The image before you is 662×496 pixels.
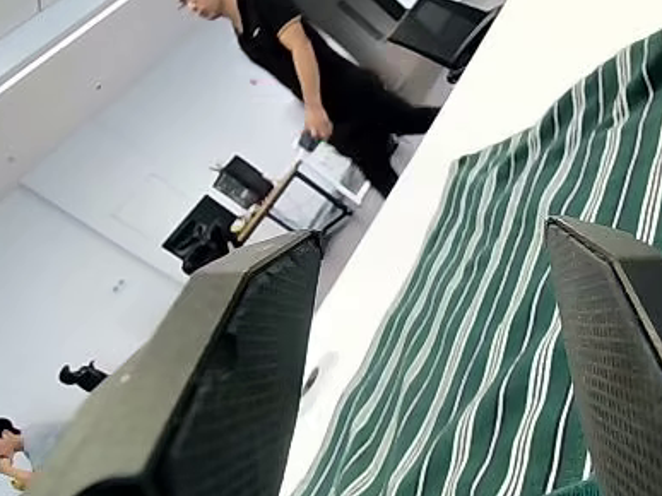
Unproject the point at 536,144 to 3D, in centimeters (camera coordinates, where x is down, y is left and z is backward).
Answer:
(-8.3, -16.5, -39.4)

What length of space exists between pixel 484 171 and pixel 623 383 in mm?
411

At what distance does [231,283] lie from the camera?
76 mm

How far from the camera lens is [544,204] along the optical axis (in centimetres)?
32.7

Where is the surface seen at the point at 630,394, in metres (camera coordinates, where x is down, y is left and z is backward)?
(0.019, -0.038, -0.063)

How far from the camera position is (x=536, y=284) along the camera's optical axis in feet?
0.94

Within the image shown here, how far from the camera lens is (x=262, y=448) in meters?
0.08

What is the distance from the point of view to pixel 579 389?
0.09 meters

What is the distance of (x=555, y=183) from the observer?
335 mm

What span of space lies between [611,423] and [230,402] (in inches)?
2.05

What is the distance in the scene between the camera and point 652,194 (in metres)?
0.24

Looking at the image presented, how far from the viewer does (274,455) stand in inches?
3.17

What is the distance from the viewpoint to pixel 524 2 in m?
0.74

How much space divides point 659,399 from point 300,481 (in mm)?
399

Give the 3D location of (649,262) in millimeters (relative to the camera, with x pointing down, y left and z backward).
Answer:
(2, -45, -68)
